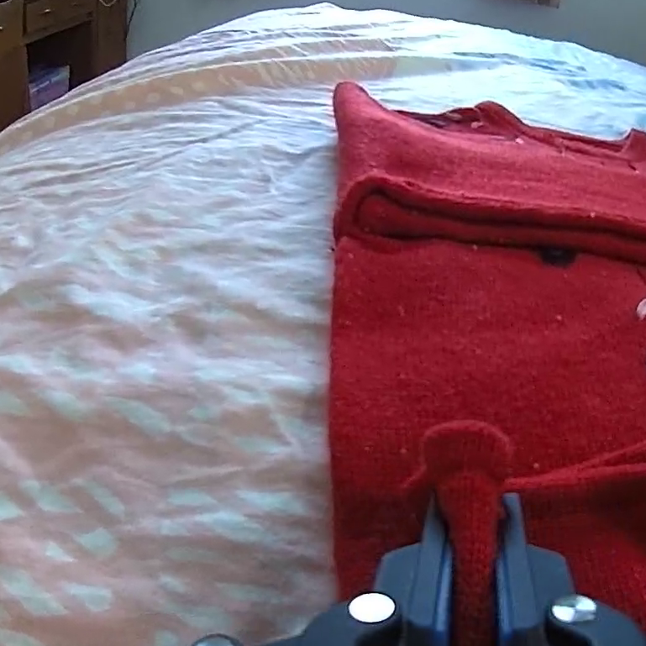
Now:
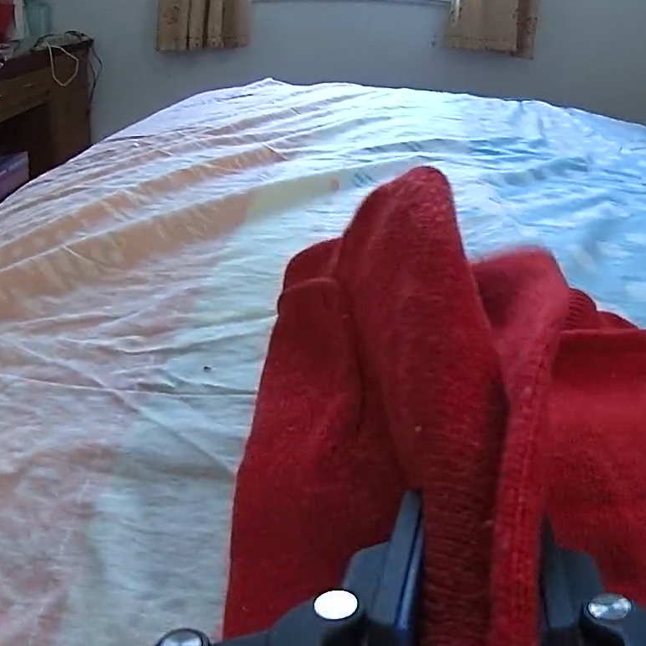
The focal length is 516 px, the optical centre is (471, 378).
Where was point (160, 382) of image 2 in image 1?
hidden
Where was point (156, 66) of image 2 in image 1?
out of view
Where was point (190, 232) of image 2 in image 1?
[355, 74]
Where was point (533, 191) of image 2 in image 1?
[590, 93]
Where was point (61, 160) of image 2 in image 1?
[100, 76]
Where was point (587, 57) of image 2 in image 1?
[609, 10]
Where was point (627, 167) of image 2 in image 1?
out of view
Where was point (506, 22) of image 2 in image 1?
out of view
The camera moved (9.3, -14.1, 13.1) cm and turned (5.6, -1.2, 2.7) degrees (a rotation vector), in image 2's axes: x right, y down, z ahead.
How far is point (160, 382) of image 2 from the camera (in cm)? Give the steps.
In image 1: hidden, so can't triangulate
Depth ≈ 21.7 cm
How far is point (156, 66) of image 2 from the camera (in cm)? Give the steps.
In image 1: out of view, so can't triangulate
Depth ≈ 152.1 cm
